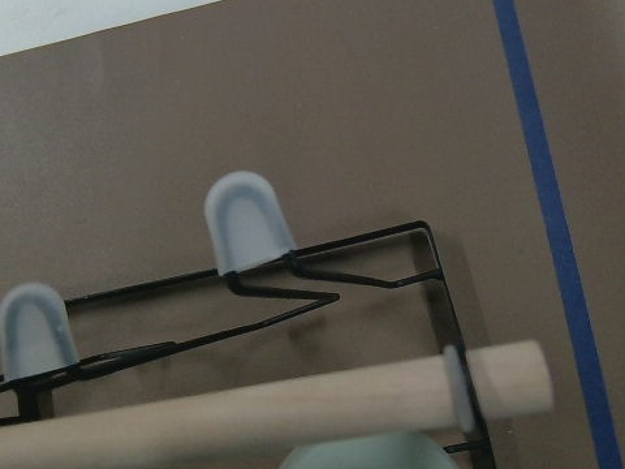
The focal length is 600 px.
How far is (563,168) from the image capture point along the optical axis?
29.7 cm

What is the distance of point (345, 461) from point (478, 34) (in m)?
0.24

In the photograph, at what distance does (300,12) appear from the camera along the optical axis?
343 millimetres

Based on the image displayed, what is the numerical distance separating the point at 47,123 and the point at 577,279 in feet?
1.01

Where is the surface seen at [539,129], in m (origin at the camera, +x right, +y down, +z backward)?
(0.114, -0.053, -0.304)

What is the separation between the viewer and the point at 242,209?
154 millimetres

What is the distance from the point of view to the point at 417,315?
0.30 meters

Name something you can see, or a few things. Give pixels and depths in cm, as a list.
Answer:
- wooden rod (222, 416): 12.8 cm

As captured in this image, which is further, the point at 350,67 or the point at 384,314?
the point at 350,67

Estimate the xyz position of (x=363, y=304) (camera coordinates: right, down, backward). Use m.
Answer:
(0.026, 0.035, -0.304)

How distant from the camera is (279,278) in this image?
31.8 cm

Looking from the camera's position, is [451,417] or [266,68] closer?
[451,417]

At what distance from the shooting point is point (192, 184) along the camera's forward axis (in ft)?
1.11

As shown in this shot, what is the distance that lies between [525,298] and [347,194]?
102 mm

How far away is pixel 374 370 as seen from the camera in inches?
4.93

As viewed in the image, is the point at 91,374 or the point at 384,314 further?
the point at 91,374

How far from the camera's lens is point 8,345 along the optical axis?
160 millimetres

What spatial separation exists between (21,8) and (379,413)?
51.4cm
